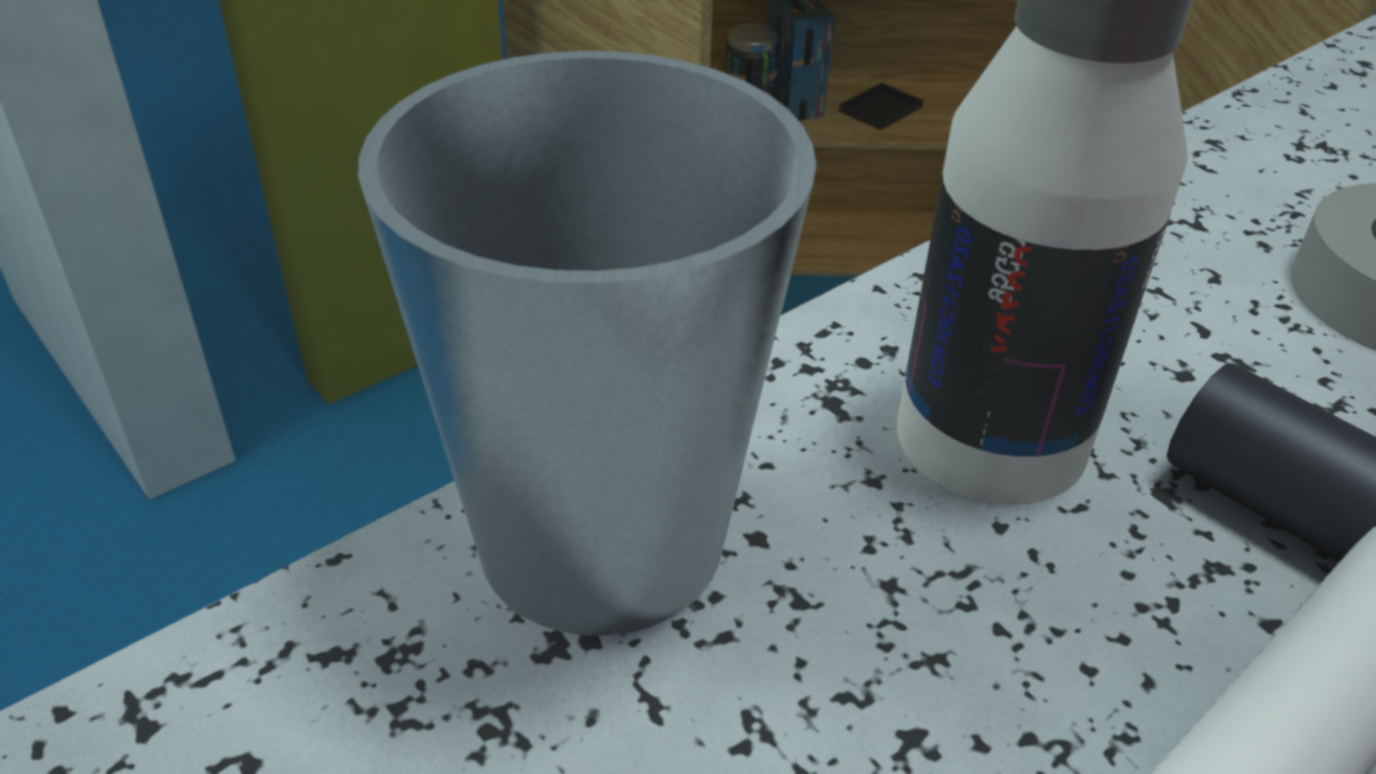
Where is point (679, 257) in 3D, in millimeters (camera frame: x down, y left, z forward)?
(-26, 2, 248)

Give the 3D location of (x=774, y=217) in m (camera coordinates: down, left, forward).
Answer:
(-0.026, -0.013, 0.189)

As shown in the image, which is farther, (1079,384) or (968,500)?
(968,500)

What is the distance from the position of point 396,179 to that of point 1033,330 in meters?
0.127

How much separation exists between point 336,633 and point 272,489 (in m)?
1.338

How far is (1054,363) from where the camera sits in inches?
9.83

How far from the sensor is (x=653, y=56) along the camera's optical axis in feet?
0.758

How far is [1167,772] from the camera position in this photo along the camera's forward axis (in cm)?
20.2

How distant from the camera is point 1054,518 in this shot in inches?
10.78

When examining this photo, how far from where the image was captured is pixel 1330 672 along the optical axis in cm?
21.2

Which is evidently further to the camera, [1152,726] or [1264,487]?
[1264,487]

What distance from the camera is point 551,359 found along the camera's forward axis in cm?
18.7

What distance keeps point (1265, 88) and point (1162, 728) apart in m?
0.293

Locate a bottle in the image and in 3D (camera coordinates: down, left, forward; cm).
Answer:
[1044,246], at (-2.7, -6.8, 23.2)

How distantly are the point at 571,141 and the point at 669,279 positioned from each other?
7.1 centimetres

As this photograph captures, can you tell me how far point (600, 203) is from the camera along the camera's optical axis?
9.70 inches

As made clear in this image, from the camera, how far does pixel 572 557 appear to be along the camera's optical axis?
22.6 centimetres
